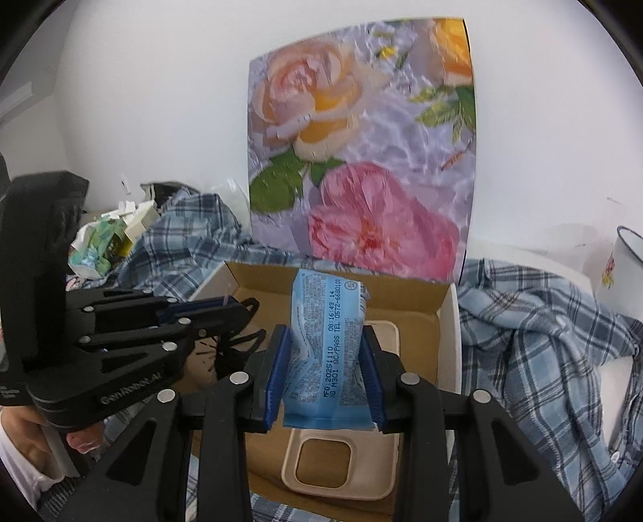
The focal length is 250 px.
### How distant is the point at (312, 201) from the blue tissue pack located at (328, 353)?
22.6 centimeters

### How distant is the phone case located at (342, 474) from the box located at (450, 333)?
12.7 centimeters

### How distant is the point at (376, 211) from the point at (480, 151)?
16.8 centimeters

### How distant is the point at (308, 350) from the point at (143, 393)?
7.9 centimeters

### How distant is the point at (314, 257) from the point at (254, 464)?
24.8 centimeters

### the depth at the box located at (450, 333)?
16.1 centimeters

